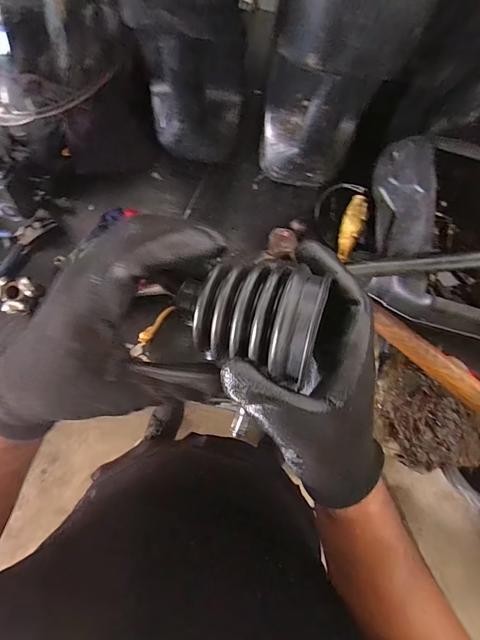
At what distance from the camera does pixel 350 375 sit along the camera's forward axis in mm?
228

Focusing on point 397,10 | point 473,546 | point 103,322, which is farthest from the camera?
point 473,546

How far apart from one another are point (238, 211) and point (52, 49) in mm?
303

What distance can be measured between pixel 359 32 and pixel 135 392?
1.084 ft

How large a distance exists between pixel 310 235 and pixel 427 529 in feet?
4.672

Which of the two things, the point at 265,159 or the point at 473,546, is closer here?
the point at 265,159

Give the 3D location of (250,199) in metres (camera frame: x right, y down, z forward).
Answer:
(0.016, -0.185, 0.581)

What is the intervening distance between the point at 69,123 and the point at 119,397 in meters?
0.423

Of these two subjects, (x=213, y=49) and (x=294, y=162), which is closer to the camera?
(x=213, y=49)

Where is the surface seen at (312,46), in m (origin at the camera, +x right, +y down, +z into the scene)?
(0.063, -0.239, 0.332)

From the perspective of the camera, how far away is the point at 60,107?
0.469 m

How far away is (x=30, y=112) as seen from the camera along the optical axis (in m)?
0.460

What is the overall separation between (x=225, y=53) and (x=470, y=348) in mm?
516

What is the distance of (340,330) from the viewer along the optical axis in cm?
23.5

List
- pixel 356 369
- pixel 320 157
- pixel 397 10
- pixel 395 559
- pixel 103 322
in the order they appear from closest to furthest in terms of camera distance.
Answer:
pixel 103 322 → pixel 356 369 → pixel 395 559 → pixel 397 10 → pixel 320 157

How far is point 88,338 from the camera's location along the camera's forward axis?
0.204 metres

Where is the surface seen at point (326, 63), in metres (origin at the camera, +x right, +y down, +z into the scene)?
(0.076, -0.228, 0.338)

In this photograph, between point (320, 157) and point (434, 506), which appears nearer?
point (320, 157)

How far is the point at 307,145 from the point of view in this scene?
468 millimetres

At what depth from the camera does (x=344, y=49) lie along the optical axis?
323mm

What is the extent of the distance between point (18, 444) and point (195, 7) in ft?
1.208

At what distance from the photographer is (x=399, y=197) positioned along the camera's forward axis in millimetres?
508

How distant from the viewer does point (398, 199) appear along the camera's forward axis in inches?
20.04
